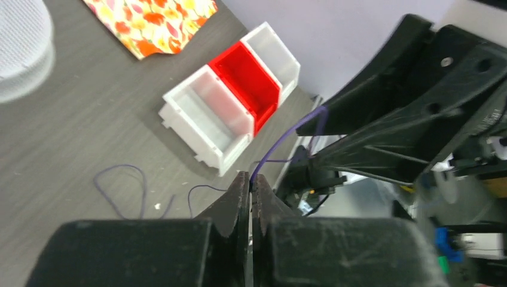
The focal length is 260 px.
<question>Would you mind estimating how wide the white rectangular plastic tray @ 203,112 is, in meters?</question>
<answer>0.13 m.</answer>
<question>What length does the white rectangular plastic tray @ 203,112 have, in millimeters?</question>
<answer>184 mm.</answer>
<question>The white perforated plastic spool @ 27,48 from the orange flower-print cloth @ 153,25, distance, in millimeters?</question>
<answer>222 mm.</answer>
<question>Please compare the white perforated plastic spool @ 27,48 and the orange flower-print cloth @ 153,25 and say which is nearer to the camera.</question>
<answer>The white perforated plastic spool.</answer>
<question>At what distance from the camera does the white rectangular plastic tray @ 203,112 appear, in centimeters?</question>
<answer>56 cm.</answer>
